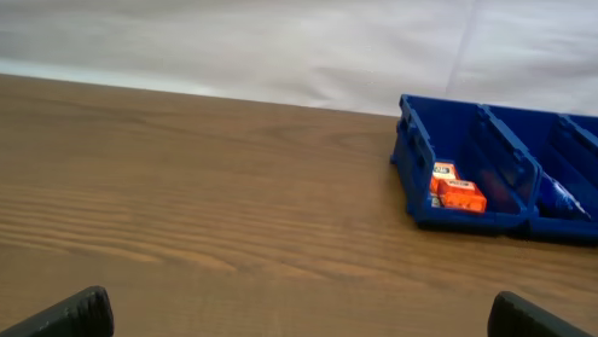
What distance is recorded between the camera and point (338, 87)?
601 mm

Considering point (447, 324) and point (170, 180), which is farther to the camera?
point (170, 180)

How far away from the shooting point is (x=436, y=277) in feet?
1.10

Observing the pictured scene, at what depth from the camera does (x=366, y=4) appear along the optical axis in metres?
0.54

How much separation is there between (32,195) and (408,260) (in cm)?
36.0

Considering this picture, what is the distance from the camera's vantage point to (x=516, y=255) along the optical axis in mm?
370

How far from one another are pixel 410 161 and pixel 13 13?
600mm

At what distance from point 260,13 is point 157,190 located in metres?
0.30

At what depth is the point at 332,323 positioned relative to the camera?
286 millimetres

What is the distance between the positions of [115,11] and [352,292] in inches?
20.12

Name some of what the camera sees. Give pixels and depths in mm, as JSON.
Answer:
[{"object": "blue tray", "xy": [464, 213], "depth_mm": 367}]

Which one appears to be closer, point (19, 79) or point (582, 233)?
point (582, 233)

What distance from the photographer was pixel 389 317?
0.30 m

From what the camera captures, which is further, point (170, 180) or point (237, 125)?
point (237, 125)

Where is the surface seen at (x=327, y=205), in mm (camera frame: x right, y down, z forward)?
(30, 39, 405)

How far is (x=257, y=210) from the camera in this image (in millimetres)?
387

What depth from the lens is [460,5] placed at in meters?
0.53

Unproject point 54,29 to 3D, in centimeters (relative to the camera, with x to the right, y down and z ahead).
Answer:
(-36.5, -20.8, 57.5)
